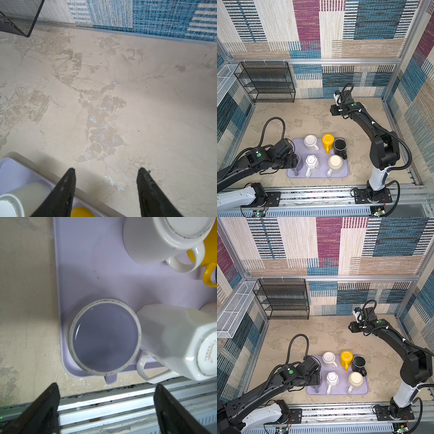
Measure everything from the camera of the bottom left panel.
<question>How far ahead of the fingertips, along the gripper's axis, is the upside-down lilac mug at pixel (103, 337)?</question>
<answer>Approx. 4.1 centimeters.</answer>
